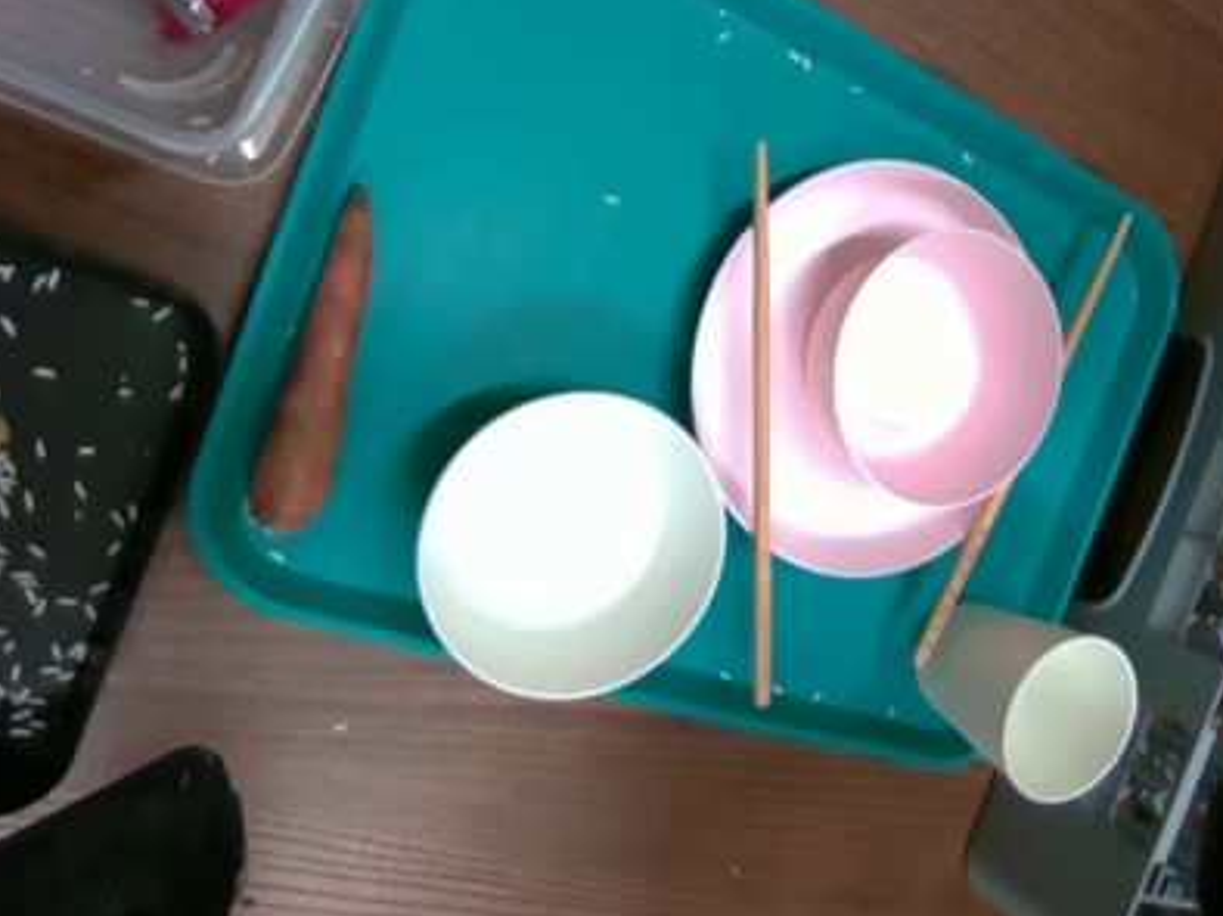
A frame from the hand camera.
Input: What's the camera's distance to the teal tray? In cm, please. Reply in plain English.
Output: Looks like 39.5 centimetres.
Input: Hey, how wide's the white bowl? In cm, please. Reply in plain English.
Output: 11.8 centimetres, roughly.
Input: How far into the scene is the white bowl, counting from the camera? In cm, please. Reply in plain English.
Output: Looks like 40.7 centimetres.
